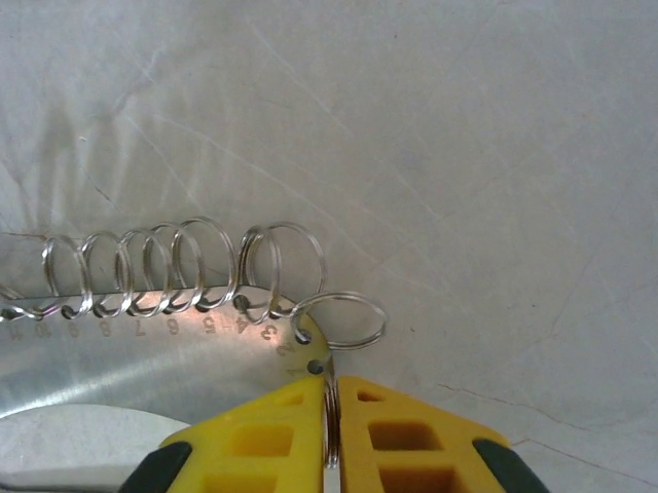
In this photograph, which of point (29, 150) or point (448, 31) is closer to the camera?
point (448, 31)

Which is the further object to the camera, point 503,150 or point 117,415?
point 117,415

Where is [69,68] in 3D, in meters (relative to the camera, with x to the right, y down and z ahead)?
(-0.064, -0.045, 0.101)

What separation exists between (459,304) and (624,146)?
48 mm

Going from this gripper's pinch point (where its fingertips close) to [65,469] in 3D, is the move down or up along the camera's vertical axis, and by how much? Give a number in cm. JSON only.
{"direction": "down", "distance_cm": 3.6}

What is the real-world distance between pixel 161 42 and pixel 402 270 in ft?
0.260

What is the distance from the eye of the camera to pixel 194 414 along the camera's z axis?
0.114 meters

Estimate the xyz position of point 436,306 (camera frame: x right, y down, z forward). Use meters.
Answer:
(0.027, 0.014, 0.097)

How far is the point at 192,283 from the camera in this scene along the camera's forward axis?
0.348ft

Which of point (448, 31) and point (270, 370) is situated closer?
point (448, 31)

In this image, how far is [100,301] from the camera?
0.110 m

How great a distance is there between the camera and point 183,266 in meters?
0.106

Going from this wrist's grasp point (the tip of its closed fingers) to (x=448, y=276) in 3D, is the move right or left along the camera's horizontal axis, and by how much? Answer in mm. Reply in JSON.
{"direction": "right", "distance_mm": 28}

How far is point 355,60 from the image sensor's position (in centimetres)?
8.9

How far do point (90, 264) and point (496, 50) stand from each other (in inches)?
4.49

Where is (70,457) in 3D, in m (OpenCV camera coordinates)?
(-0.080, 0.066, 0.127)

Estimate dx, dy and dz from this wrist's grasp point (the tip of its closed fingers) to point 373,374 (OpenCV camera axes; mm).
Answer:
(11, -3, 11)

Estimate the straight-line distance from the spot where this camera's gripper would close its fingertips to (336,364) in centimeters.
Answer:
1.3

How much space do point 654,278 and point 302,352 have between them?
8.2 centimetres

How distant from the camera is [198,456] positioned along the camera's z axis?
61mm

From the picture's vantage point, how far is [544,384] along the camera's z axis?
0.316 feet

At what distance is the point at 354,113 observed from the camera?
3.60 inches

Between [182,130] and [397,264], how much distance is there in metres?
0.062

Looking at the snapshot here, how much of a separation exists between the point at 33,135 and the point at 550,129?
127 mm

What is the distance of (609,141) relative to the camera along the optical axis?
8.4cm
